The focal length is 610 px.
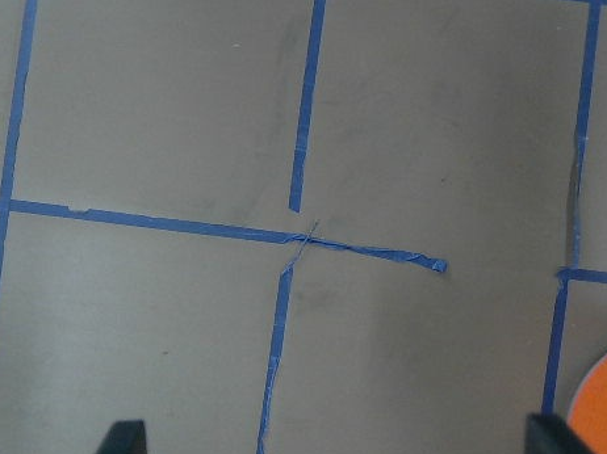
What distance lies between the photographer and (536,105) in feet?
1.73

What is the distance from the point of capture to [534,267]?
53.1cm

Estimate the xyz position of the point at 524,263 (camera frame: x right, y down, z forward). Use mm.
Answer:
(190, 31, 531)

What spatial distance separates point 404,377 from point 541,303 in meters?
0.14

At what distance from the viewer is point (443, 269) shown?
1.731 feet

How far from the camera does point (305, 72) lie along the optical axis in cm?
51.8

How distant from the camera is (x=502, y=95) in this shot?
0.53 metres

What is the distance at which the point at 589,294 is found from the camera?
534 mm

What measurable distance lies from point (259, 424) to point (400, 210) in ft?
0.72

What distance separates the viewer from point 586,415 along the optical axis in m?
0.50

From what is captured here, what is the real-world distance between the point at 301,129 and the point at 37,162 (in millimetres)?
226

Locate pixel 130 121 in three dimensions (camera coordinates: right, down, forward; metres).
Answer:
(-0.147, -0.090, 0.513)

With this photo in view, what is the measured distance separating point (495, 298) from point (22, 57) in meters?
0.45

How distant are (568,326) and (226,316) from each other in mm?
294

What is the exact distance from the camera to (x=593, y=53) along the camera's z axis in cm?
52.9

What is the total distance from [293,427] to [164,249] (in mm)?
187

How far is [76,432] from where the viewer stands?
518mm

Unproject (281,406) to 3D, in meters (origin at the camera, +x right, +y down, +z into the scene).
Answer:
(-0.019, 0.153, 0.525)
